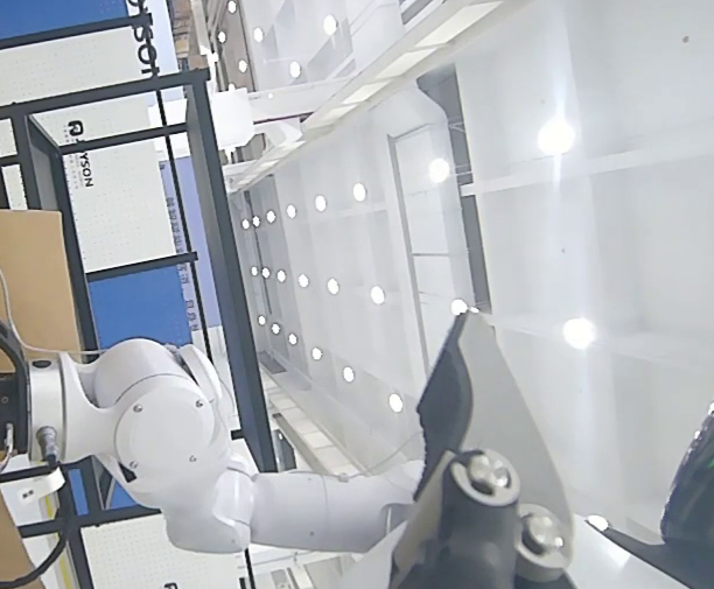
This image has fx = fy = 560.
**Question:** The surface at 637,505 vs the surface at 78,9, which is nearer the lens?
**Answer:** the surface at 78,9

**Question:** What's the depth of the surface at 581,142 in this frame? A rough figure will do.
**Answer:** 16 feet

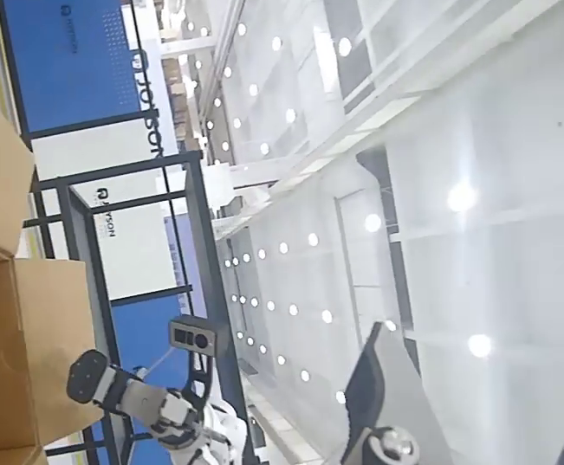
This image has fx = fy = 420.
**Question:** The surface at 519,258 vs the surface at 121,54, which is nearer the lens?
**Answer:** the surface at 121,54

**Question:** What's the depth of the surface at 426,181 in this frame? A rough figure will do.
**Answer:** 17 feet

